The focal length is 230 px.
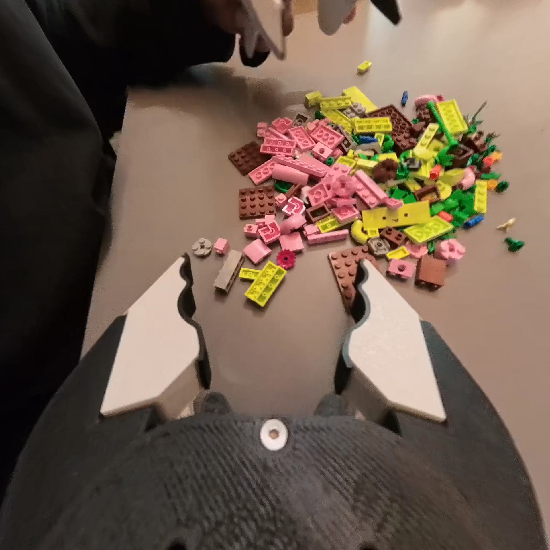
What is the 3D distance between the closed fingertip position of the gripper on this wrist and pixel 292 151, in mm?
118

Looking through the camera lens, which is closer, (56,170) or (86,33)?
(56,170)

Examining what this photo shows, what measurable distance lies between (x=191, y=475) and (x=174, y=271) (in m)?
0.09

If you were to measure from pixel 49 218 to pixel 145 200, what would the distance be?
7.3 cm

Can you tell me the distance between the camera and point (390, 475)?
44 millimetres

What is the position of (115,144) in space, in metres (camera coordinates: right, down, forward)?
(-0.205, -0.167, 0.296)

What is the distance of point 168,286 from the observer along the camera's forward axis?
10.1 centimetres

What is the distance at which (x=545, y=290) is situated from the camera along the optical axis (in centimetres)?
15.6

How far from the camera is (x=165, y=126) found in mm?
265

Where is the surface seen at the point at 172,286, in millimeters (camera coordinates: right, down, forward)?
(-45, 5, 101)

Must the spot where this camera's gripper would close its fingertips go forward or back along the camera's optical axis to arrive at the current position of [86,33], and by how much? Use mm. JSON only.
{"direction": "forward", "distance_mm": 102}

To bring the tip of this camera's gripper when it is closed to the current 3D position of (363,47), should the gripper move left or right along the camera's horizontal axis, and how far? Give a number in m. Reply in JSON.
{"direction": "right", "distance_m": 0.112}

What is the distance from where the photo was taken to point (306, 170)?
19.8 cm

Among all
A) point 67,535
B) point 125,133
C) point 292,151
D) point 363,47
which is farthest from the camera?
point 363,47

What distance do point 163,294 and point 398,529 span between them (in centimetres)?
9.5

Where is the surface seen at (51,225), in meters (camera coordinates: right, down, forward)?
(-0.165, -0.037, 0.171)

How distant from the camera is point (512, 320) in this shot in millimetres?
151

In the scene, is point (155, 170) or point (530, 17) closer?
point (155, 170)

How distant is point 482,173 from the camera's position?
0.643 feet

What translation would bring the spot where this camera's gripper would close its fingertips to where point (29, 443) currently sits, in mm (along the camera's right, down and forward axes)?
(-56, 53, -100)

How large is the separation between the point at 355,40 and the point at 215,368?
419 millimetres

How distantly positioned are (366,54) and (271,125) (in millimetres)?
171

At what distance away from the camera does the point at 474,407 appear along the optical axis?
0.06m

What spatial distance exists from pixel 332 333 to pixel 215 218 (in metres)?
0.14

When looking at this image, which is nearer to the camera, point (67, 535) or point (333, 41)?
point (67, 535)

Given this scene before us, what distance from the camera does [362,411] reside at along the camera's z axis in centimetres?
7.0

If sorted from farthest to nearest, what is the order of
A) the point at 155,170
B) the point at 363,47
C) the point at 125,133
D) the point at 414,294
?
the point at 363,47
the point at 125,133
the point at 155,170
the point at 414,294
